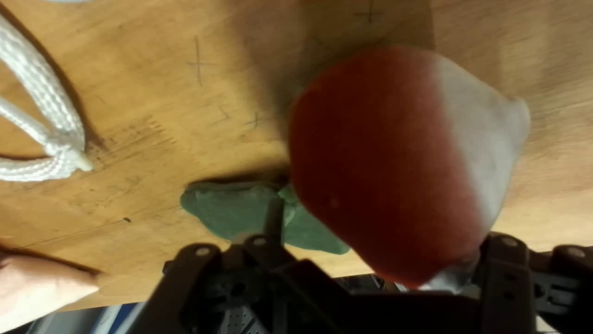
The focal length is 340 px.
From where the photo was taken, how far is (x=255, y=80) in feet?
0.511

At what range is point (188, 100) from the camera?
16.7 cm

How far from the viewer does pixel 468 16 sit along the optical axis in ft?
0.418

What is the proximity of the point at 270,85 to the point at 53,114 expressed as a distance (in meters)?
0.105

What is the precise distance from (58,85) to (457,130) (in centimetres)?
17.3

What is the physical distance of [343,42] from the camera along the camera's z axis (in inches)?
5.43

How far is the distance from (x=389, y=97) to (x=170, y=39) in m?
0.092

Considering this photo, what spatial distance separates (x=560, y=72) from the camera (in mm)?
144

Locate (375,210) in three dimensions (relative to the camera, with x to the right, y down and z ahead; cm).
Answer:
(2.8, 1.5, 12.4)

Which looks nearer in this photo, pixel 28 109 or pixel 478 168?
pixel 478 168

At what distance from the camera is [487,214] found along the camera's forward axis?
0.117 metres

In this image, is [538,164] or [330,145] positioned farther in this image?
[538,164]

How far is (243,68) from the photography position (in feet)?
0.494

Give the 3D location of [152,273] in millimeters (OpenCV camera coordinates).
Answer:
(-152, 109, 355)

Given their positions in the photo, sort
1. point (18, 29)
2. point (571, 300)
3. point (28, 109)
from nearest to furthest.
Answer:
point (571, 300) < point (18, 29) < point (28, 109)

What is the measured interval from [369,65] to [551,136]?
0.115 metres

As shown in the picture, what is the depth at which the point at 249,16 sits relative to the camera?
132 mm

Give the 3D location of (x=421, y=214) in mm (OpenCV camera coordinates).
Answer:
(43, 15, 116)

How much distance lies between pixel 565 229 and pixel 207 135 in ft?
0.834

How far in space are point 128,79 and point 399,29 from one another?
4.82 inches

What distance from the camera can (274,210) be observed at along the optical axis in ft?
0.479

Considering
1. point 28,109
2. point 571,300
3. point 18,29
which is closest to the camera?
point 571,300

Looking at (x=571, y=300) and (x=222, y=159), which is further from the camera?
(x=222, y=159)
